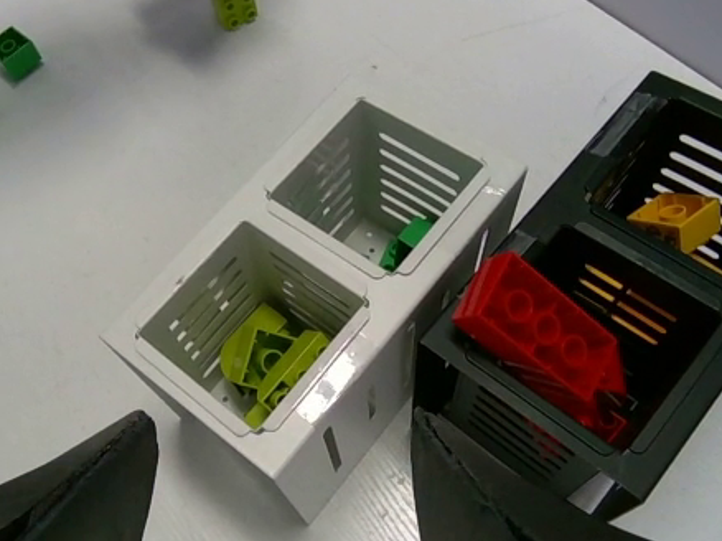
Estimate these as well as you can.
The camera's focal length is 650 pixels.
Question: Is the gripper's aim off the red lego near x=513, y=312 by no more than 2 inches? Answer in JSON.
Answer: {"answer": false}

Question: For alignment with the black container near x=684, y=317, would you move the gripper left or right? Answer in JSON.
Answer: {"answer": "right"}

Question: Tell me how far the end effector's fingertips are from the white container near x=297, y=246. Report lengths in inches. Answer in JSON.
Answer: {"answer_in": 6.4}

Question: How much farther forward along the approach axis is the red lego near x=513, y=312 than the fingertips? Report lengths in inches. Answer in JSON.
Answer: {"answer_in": 3.8}

